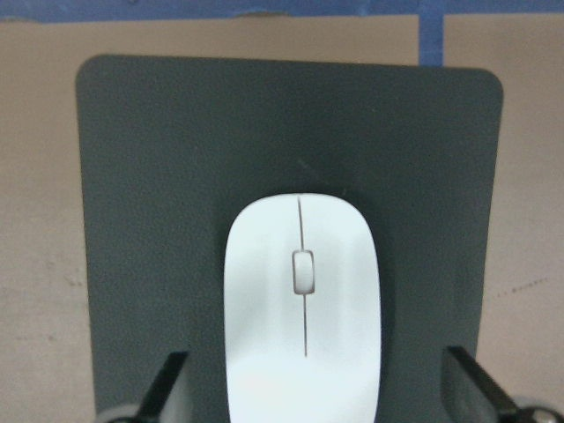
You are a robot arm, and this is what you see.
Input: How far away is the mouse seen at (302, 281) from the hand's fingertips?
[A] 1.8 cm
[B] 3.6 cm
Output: B
